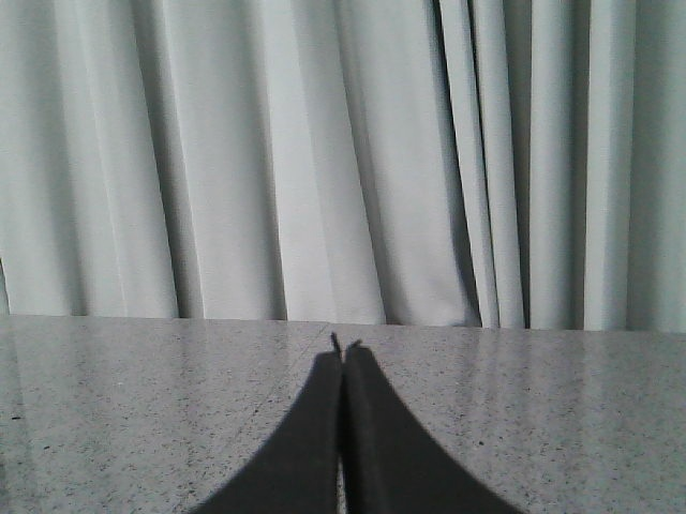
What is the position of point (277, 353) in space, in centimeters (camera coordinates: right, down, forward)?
(-7.6, 11.7, 56.7)

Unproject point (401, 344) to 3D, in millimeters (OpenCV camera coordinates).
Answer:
(60, 109, 582)

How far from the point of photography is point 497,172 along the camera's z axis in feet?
1.974

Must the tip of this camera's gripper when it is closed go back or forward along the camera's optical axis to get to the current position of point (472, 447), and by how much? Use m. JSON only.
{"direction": "forward", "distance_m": 0.253}

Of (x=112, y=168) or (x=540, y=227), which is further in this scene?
(x=112, y=168)

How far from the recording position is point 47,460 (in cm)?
38.0

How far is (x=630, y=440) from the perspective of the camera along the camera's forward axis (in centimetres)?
36.9

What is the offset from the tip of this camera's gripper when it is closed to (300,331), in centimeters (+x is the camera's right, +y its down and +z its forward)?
(-5.7, 7.3, 52.2)

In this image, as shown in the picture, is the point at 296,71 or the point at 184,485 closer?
the point at 184,485

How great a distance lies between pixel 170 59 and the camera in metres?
0.656

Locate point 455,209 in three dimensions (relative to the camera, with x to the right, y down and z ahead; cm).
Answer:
(13.1, -4.4, 63.9)

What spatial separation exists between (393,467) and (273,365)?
1.586 ft

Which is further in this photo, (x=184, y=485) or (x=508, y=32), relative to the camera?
(x=508, y=32)

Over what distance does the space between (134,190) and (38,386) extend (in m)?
0.282

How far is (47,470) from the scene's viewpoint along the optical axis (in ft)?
1.208

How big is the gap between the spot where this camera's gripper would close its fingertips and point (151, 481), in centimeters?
29.2

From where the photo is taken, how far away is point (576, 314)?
2.077ft

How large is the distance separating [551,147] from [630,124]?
0.084m

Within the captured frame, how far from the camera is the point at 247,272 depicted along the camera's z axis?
70.7cm

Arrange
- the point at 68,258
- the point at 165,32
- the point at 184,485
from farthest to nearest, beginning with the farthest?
the point at 68,258 > the point at 165,32 > the point at 184,485

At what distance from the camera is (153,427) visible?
16.58 inches

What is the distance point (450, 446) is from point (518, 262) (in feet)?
1.008

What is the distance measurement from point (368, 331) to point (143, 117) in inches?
16.15

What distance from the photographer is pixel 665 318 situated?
617 millimetres

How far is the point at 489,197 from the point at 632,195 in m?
0.162

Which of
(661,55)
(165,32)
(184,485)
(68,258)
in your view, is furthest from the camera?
(68,258)

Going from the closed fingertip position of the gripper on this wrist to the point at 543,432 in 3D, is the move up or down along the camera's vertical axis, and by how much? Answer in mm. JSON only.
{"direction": "down", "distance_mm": 105}
